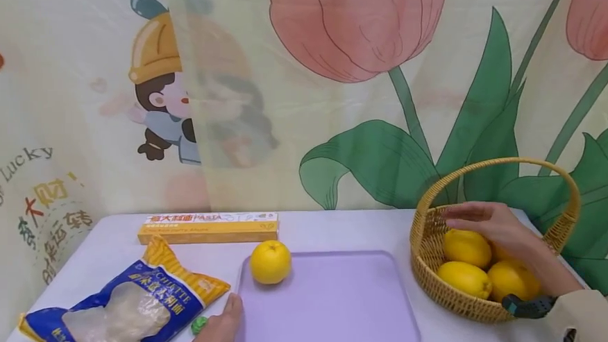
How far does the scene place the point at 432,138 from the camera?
27.16 inches

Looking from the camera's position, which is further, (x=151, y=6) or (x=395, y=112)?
(x=395, y=112)

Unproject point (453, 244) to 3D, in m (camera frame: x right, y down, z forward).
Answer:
(0.273, 0.149, 0.589)

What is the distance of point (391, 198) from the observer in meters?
0.80

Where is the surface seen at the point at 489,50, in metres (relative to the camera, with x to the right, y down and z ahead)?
(0.334, -0.240, 0.566)

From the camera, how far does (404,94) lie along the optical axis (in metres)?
0.62

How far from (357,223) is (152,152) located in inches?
18.64

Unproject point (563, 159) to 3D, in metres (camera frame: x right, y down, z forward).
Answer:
(0.552, -0.027, 0.668)

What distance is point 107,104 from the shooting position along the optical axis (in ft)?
2.04

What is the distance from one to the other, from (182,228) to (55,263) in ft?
0.95

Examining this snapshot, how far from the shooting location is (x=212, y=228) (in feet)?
2.26

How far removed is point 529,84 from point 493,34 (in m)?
0.17

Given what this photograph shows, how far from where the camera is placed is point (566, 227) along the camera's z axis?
0.53m

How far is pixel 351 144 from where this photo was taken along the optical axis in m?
0.68

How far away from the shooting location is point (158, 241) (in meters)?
0.62

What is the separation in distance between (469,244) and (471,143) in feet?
0.80

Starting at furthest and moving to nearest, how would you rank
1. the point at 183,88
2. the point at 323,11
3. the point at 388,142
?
the point at 388,142 → the point at 183,88 → the point at 323,11

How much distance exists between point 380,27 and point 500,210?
1.308 feet

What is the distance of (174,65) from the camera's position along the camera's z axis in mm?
580

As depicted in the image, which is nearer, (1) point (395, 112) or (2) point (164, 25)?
(2) point (164, 25)

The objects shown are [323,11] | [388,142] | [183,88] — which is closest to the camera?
[323,11]

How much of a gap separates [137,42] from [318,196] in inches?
19.24
